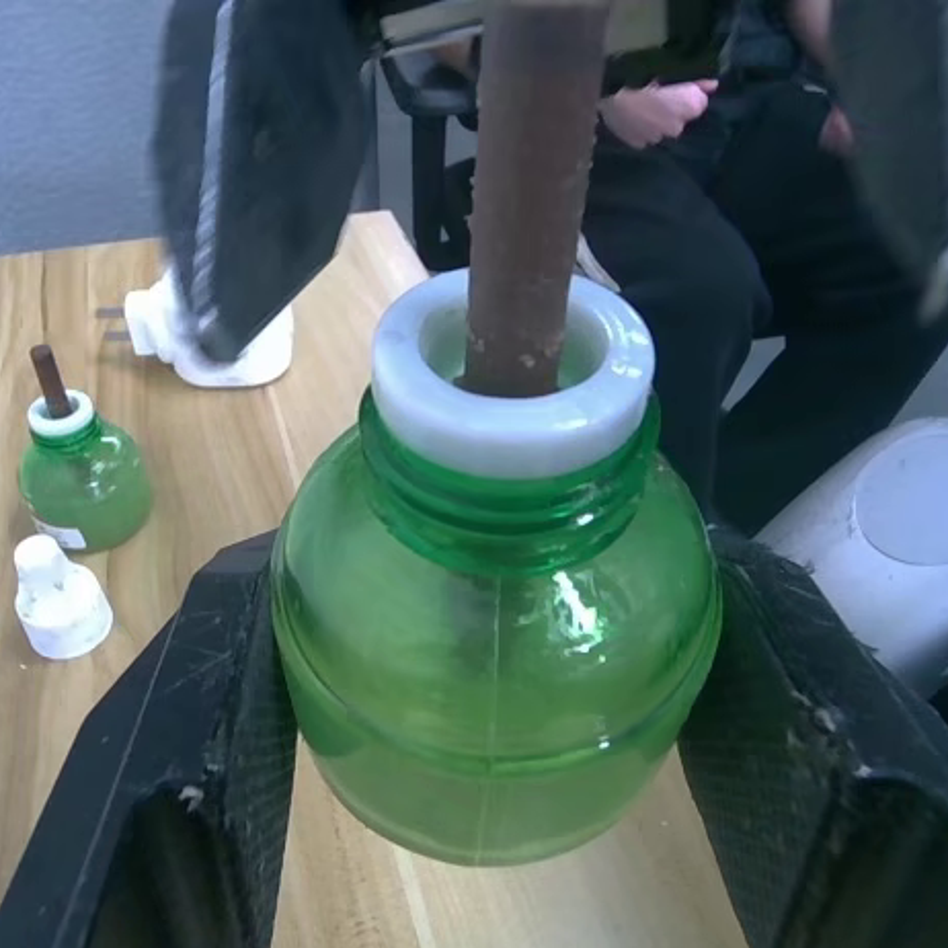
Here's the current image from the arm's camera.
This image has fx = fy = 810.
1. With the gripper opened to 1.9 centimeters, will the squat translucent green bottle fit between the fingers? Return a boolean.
false
